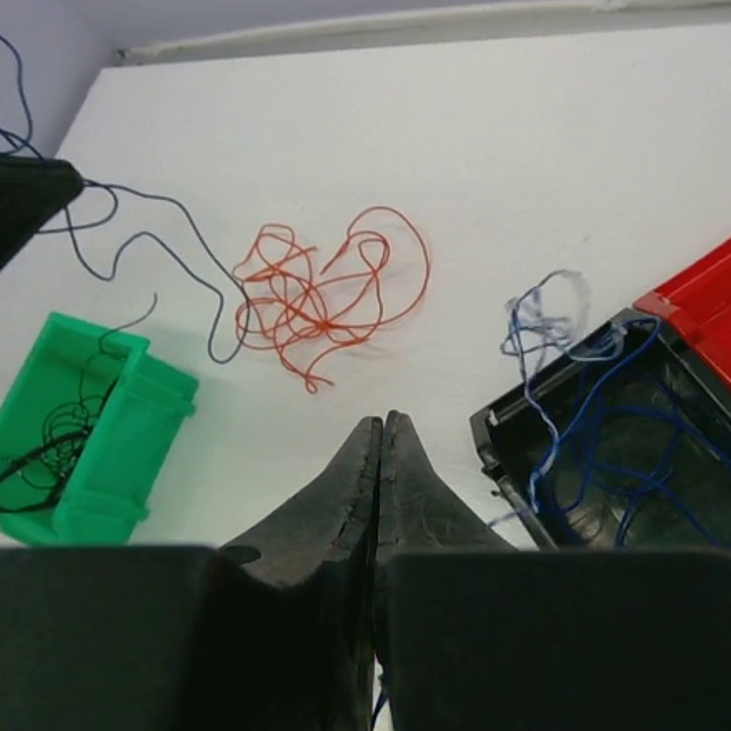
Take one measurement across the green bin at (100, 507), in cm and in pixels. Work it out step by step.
Actual size: about 13.2 cm
Edges: (5, 401), (156, 476)
Apparent size = sqrt((156 - 5)^2 + (476 - 401)^2) = 169 px
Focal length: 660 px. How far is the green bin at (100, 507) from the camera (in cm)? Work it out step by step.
Depth = focal length * actual size / apparent size = 660 * 13.2 / 169 = 51.6 cm
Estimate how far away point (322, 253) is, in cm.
55.2
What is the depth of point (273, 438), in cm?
49.9
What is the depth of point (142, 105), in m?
0.744
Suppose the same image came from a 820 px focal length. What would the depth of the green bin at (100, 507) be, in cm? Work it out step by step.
Depth = focal length * actual size / apparent size = 820 * 13.2 / 169 = 64.0 cm
